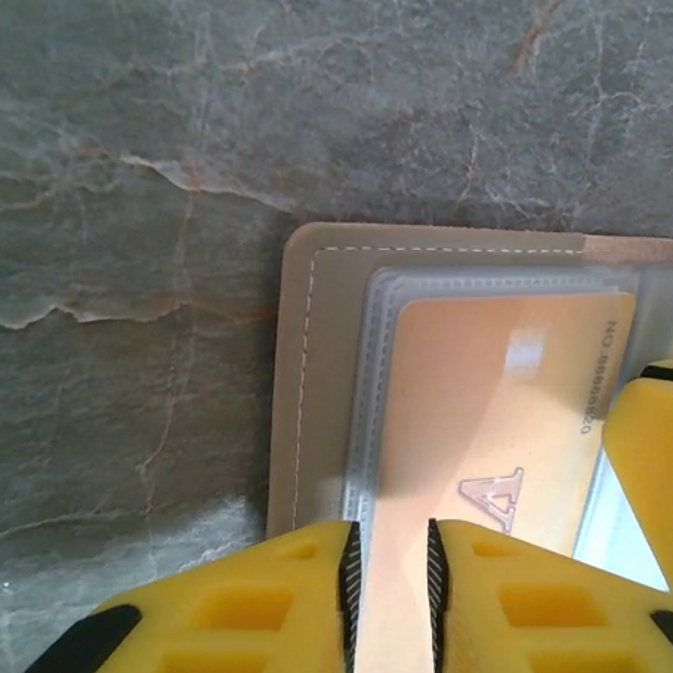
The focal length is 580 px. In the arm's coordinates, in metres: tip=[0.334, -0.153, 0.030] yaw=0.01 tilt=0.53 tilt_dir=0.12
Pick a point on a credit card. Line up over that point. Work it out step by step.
Credit card: pixel (496, 404)
Where the gripper would land: (368, 515)
Error right in the image ≈ 0.026 m
Error up in the image ≈ 0.015 m
Image right, in the arm's axes = (cos(yaw), sin(yaw)) = (cos(0.01), sin(0.01)) = (1.000, 0.010)
Image up, in the arm's axes = (-sin(yaw), cos(yaw)) = (-0.010, 1.000)
Move = error right × image right + error up × image up = 0.026 × (1.000, 0.010) + 0.015 × (-0.010, 1.000) = (0.026, 0.015) m
Goal = tip + move = (0.334, -0.153) + (0.026, 0.015) = (0.360, -0.138) m
Distance to move = √(0.026² + 0.015²) = 0.030 m
Lined up before moving (within 0.02 m)? 0.030 ≥ 0.02, so no
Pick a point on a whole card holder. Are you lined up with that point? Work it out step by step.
Whole card holder: pixel (308, 374)
Where the gripper would land: (368, 515)
Error right in the image ≈ -0.008 m
Error up in the image ≈ 0.028 m
Image right, in the arm's axes = (cos(yaw), sin(yaw)) = (cos(0.01), sin(0.01)) = (1.000, 0.010)
Image up, in the arm's axes = (-sin(yaw), cos(yaw)) = (-0.010, 1.000)
Move = error right × image right + error up × image up = -0.008 × (1.000, 0.010) + 0.028 × (-0.010, 1.000) = (-0.008, 0.028) m
Goal = tip + move = (0.334, -0.153) + (-0.008, 0.028) = (0.326, -0.125) m
Distance to move = √((-0.008)² + 0.028²) = 0.029 m
Lined up (within 0.02 m)? 0.029 ≥ 0.02, so no
